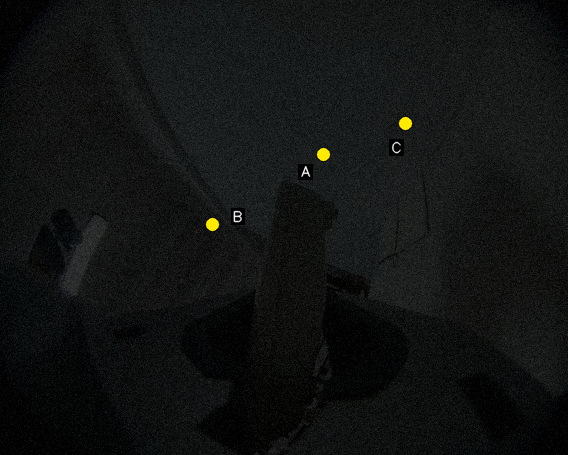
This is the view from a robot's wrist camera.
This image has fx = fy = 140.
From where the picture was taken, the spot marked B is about 2.84 meters away.
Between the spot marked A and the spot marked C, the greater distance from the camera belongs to the spot marked A.
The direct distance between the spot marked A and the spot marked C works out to 0.28 meters.
